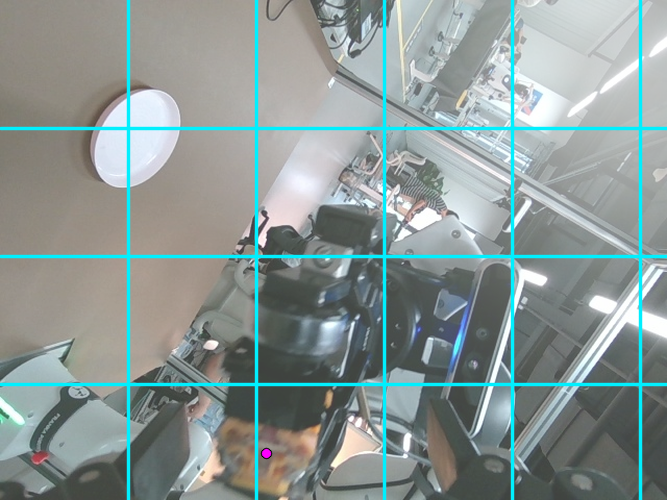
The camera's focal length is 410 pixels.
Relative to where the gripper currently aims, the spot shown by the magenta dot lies 27 millimeters to the left and 46 millimeters down.
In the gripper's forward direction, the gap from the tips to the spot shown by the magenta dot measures 42 millimeters.
